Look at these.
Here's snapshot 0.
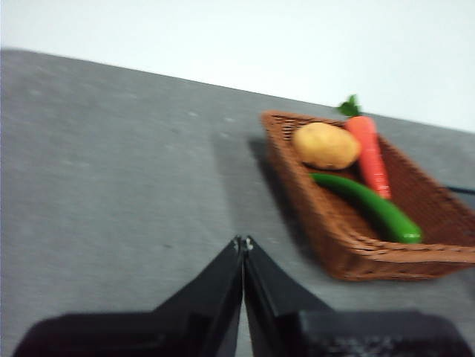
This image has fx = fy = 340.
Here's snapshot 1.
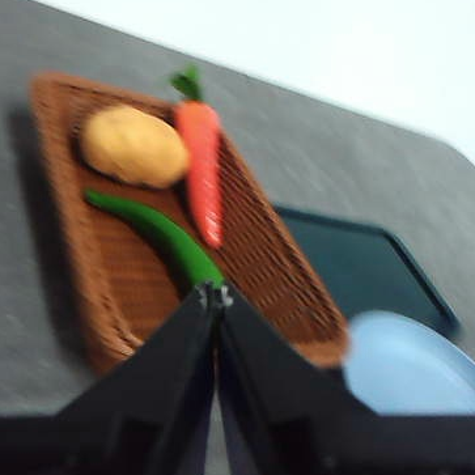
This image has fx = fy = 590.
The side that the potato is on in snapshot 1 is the left.
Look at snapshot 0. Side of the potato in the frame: right.
